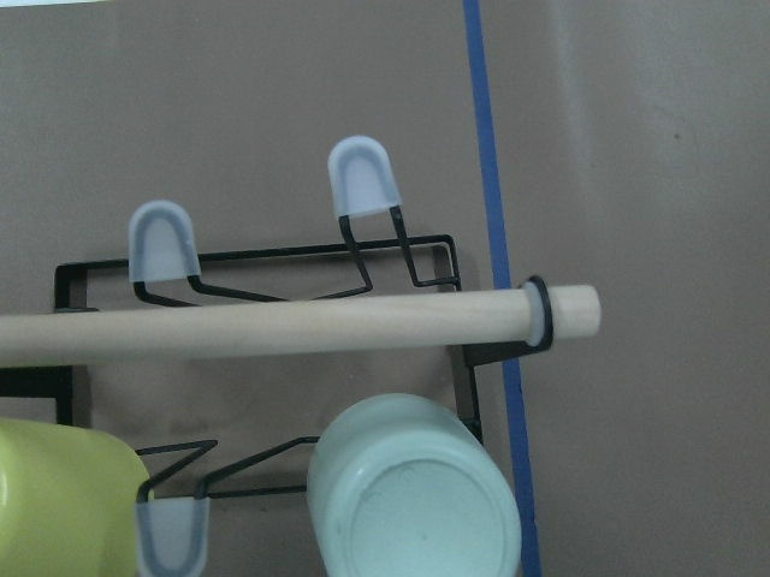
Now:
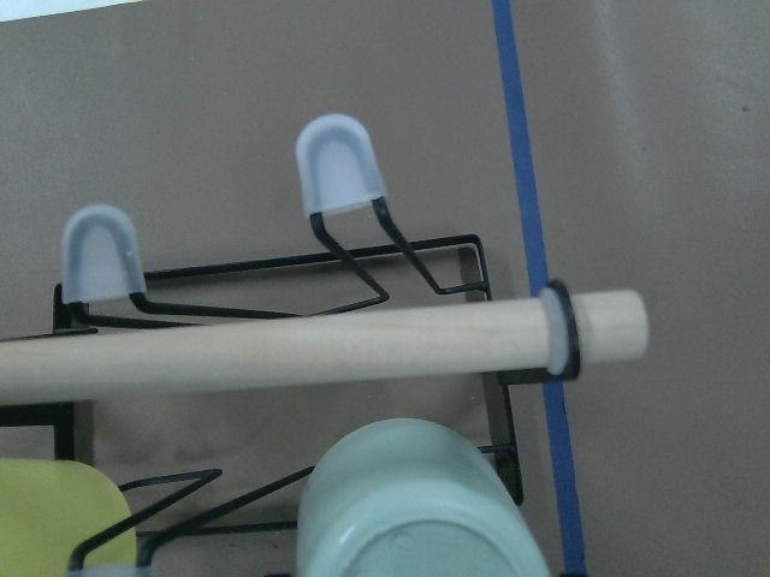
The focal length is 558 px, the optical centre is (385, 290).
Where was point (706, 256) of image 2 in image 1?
[642, 261]
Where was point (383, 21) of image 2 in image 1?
[369, 37]
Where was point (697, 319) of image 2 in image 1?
[633, 314]
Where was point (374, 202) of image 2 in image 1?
[391, 209]
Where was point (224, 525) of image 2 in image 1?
[216, 491]
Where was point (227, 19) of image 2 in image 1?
[224, 24]
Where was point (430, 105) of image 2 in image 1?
[410, 117]
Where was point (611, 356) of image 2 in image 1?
[575, 332]
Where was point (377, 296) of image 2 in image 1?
[362, 286]
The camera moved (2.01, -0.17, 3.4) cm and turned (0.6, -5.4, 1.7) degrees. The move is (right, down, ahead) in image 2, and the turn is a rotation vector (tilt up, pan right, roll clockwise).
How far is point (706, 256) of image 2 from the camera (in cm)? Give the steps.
Match in image 1: (642, 261)
Lens distortion: small
With the camera's turn undone = (642, 261) rotated by (-0.6, 5.4, -1.7) degrees = (708, 257)
Shift in x = 708 - 706 = 2 px, too small to triangulate
Estimated depth ~ 28.2 cm
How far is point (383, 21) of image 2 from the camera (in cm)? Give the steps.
Match in image 1: (369, 37)
Lens distortion: small
With the camera's turn undone = (369, 37) rotated by (-0.6, 5.4, -1.7) degrees = (414, 44)
Shift in x = 414 - 383 = 31 px
Pixels from centre = 414 - 385 = 29 px
Depth = (focal length * move right - pixels from centre * move ahead) / shift = (558 * 2.01 - 29 * 3.4) / 31 = (1121.58 - 98.6) / 31 = 1022.98 / 31 = 33.0 cm
